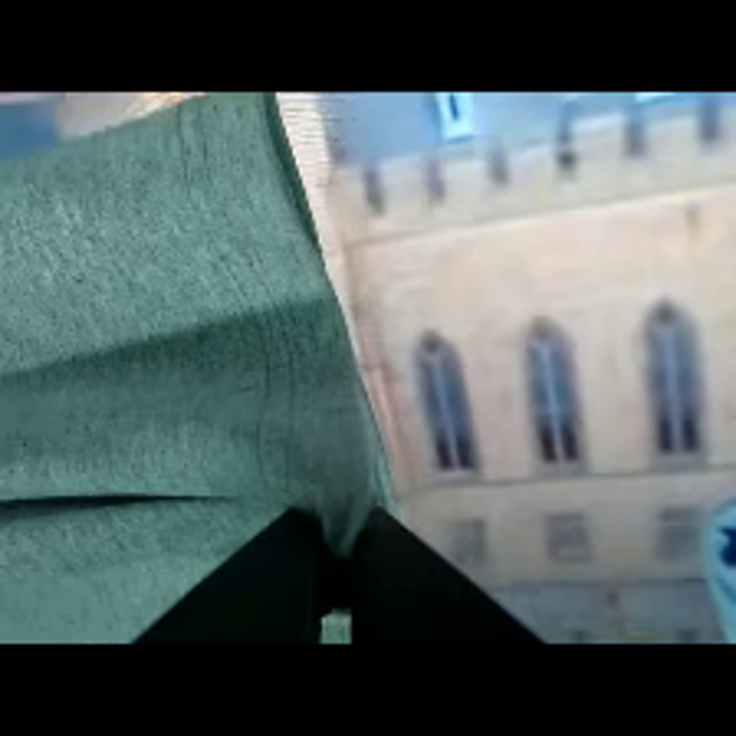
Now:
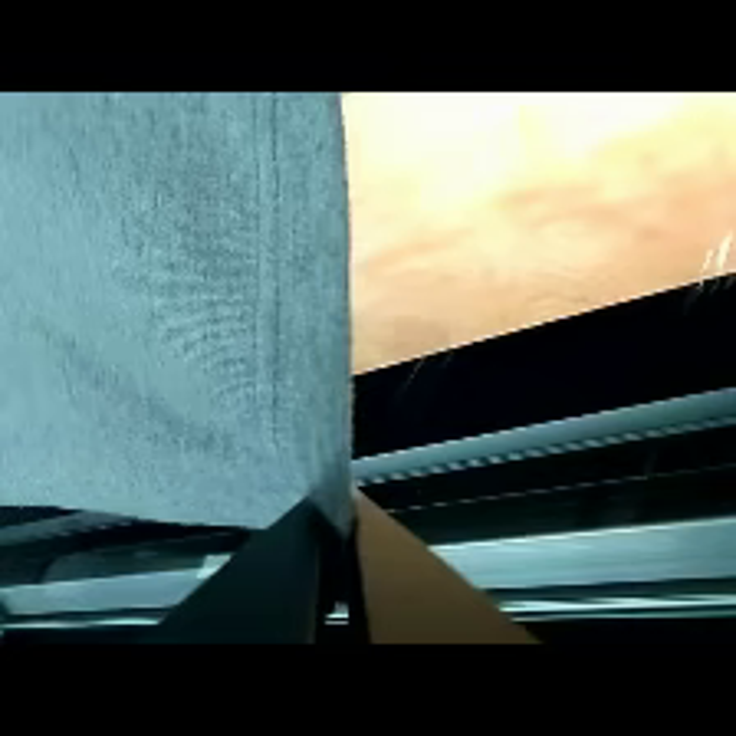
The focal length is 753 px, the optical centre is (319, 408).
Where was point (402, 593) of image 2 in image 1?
on the gripper
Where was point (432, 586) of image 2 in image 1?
on the gripper
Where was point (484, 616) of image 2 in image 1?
on the gripper
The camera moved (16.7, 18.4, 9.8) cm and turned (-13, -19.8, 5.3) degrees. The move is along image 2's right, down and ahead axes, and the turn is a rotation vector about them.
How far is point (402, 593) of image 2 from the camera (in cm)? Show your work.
Same point in image 1: it moves with the camera, so can't triangulate
Depth by eye ~ 13.4 cm
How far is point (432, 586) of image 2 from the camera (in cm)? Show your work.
Same point in image 1: it moves with the camera, so can't triangulate
Depth by eye ~ 13.8 cm
